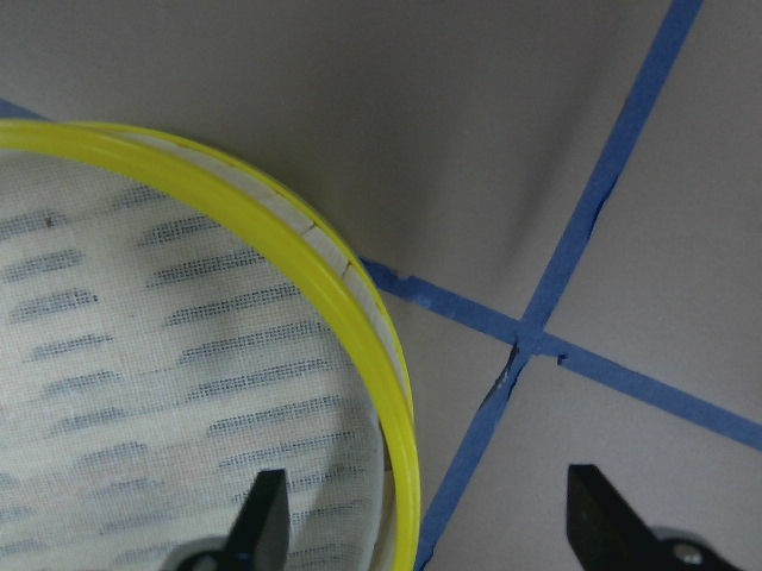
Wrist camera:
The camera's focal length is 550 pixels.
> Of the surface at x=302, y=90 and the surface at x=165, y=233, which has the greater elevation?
the surface at x=165, y=233
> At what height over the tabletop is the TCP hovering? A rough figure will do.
2 inches
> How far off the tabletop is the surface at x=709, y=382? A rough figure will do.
0 inches
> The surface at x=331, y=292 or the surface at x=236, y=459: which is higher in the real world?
the surface at x=331, y=292
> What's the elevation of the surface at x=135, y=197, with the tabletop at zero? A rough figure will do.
1 inch
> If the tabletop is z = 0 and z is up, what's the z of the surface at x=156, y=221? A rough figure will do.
1 inch
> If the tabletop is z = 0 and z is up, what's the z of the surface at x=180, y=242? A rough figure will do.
1 inch
